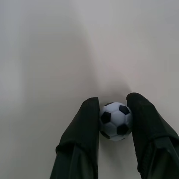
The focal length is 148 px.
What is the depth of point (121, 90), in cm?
11.3
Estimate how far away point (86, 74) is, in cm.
11.8
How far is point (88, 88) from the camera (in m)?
0.113
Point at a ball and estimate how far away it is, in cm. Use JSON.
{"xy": [116, 120], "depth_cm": 7.8}
